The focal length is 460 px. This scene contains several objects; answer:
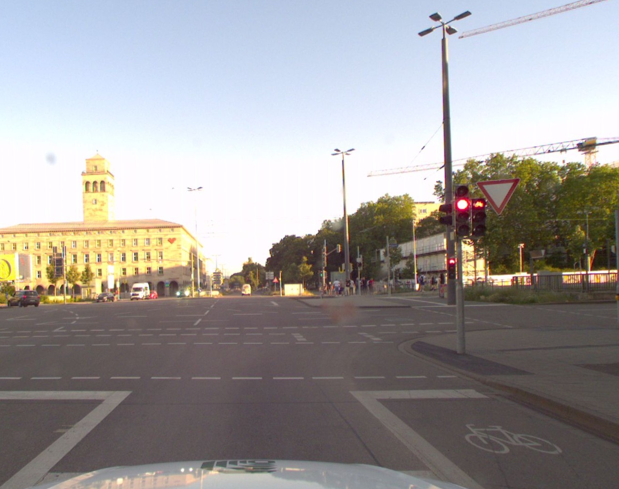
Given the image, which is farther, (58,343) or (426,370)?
(58,343)

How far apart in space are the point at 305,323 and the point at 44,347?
947 cm

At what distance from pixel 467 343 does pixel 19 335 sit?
548 inches

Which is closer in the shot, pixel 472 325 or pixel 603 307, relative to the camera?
pixel 472 325

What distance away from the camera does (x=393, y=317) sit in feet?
63.7

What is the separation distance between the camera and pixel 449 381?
769 cm

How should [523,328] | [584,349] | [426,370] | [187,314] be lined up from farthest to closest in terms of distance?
[187,314]
[523,328]
[584,349]
[426,370]

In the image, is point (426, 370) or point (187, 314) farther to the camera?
point (187, 314)

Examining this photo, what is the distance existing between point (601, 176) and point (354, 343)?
257 feet

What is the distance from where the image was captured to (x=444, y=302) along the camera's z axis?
27313mm

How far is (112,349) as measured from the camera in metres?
10.6

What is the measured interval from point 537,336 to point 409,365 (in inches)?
232

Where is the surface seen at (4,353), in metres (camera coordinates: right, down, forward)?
(-7.42, 2.57, 9.80)

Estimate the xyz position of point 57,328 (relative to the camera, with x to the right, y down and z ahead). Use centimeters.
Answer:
(-998, 321, 1630)

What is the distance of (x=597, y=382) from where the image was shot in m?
7.48

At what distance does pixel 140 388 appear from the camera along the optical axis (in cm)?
658

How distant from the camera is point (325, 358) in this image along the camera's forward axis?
9817 mm

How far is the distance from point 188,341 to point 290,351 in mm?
3196

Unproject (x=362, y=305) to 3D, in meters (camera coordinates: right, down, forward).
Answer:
(2.66, 3.36, 25.81)

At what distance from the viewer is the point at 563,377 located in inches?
306

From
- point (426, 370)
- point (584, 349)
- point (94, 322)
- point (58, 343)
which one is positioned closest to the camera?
point (426, 370)

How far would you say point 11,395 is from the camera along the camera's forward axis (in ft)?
18.9

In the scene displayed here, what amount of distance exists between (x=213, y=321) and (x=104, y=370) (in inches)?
426
